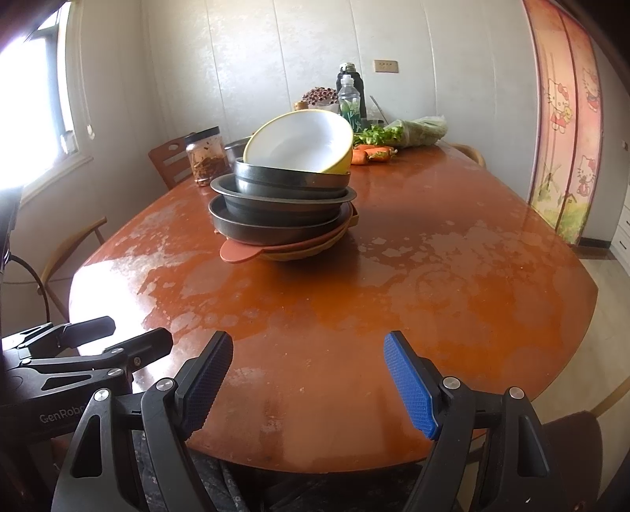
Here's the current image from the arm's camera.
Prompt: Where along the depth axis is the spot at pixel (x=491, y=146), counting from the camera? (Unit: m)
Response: 1.002

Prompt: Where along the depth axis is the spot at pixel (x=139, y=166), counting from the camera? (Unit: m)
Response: 1.075

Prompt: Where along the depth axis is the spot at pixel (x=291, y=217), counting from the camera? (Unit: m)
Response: 0.200

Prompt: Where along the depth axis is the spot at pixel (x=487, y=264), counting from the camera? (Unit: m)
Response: 0.193

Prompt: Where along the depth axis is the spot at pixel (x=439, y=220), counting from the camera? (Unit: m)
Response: 0.267

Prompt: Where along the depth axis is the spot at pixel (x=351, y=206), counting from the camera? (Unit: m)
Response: 0.238

